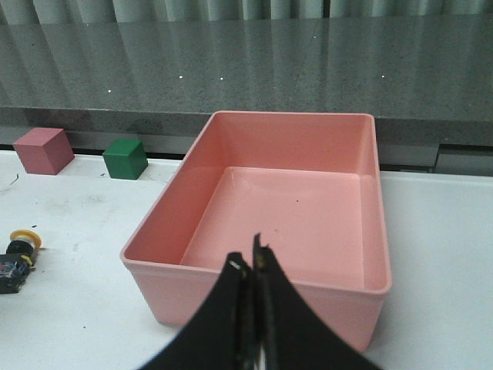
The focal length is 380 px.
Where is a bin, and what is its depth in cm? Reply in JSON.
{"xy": [178, 208], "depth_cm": 45.9}
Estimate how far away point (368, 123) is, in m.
0.534
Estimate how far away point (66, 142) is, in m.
0.689
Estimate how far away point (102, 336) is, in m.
0.399
